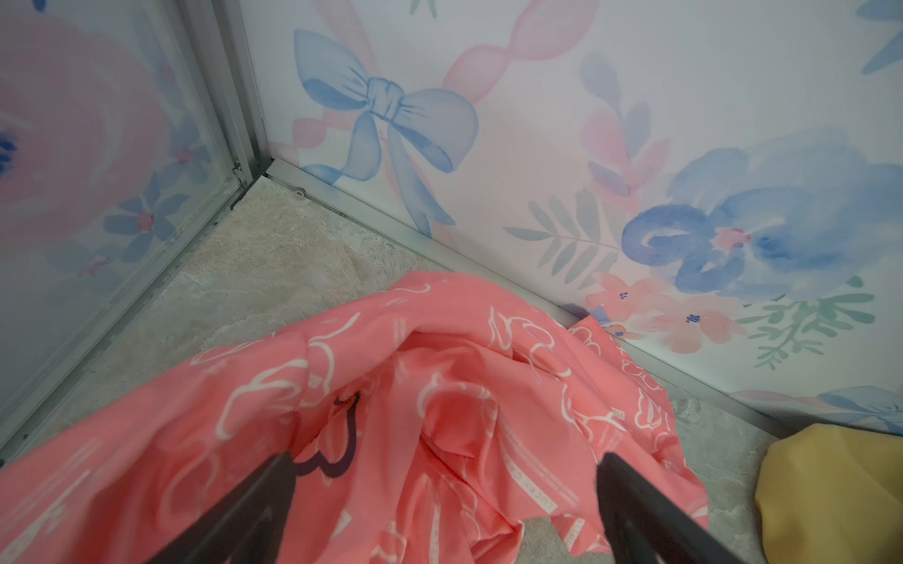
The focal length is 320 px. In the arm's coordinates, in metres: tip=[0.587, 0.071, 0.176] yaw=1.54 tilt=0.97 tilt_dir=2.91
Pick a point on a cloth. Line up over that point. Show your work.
Cloth: pixel (421, 465)
Spot straight below the gripper: (413, 470)
Error right in the image ≈ 0.016 m
Error up in the image ≈ 0.001 m
Image right, in the arm's axes = (cos(yaw), sin(yaw)) = (cos(1.54), sin(1.54)) = (0.031, 1.000)
Image up, in the arm's axes = (-sin(yaw), cos(yaw)) = (-1.000, 0.031)
Move = error right × image right + error up × image up = 0.016 × (0.031, 1.000) + 0.001 × (-1.000, 0.031) = (-0.001, 0.016) m
Target = tip + move = (0.587, 0.071) + (-0.001, 0.016) = (0.586, 0.087) m
Length of the move = √((-0.001)² + 0.016²) = 0.016 m
Lined up already (within 0.02 m)? 0.016 < 0.02, so yes
